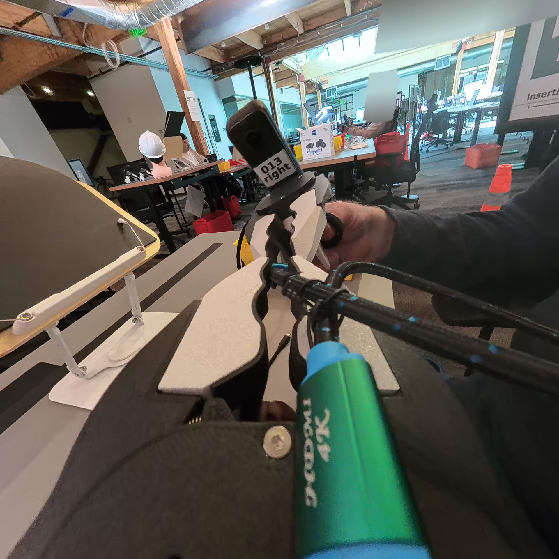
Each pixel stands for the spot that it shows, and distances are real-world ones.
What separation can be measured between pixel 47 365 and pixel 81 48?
5.886 metres

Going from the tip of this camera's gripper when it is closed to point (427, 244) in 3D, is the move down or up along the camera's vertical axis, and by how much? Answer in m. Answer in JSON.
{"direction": "up", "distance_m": 0.033}

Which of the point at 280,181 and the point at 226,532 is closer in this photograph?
the point at 226,532

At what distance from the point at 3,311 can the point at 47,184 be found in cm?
27.6

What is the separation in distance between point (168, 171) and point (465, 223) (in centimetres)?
257.7

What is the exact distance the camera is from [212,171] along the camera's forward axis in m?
2.905

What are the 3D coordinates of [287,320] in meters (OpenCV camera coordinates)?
(0.016, 0.081, 0.458)

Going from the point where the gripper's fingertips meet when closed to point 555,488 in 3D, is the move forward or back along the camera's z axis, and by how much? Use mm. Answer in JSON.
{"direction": "forward", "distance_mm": 34}

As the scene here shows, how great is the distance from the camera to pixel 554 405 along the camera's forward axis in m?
0.196

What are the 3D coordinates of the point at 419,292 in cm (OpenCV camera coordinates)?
(90.3, 8.1, 150.8)

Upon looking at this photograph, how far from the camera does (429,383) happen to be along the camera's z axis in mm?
64

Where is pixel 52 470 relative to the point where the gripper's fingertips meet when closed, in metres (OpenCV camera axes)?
(-0.292, 0.256, 0.160)

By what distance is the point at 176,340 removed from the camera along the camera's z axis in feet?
0.253

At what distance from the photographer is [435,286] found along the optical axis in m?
0.134

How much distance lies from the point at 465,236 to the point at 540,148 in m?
4.372

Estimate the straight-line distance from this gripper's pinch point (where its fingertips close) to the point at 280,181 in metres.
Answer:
0.167

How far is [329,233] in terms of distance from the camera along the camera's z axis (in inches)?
8.67

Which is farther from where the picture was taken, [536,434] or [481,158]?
[481,158]

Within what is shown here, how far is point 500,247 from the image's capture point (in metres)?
0.299

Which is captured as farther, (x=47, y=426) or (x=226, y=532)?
(x=47, y=426)

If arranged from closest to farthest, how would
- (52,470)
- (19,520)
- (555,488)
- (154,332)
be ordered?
(555,488) → (19,520) → (52,470) → (154,332)

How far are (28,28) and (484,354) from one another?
6.550 meters

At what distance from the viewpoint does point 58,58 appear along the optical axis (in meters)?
4.157

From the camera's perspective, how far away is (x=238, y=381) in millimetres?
67

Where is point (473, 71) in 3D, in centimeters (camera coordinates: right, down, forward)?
(386.5, -414.3, 466.4)

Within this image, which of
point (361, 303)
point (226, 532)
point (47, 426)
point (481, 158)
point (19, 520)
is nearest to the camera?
point (226, 532)

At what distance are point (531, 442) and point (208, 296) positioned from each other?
302 mm
